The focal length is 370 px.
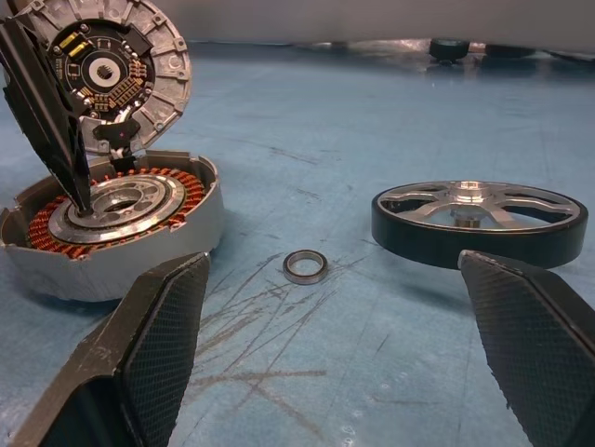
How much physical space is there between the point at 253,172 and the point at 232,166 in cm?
2.0

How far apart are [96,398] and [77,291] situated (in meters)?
0.10

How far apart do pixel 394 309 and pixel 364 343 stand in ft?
0.07

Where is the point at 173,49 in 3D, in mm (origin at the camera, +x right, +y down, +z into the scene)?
(-71, -102, 213)

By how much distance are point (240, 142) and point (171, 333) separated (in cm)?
24.3

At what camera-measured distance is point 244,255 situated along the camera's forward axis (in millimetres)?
183

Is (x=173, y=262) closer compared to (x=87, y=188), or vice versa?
(x=173, y=262)

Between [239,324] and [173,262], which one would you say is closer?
[173,262]

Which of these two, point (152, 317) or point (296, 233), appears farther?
point (296, 233)

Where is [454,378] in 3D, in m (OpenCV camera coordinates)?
(0.054, 0.053, 0.124)

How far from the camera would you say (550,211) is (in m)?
0.15

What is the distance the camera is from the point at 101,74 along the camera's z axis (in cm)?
20.6

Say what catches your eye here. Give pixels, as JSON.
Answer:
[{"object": "tiny thin ring", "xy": [307, 267]}]

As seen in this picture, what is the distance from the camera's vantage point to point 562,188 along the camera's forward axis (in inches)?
8.68

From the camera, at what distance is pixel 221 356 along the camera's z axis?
13.6 centimetres

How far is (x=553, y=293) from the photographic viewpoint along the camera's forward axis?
7.0cm

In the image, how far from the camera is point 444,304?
5.93 inches

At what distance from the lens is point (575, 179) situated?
228 millimetres
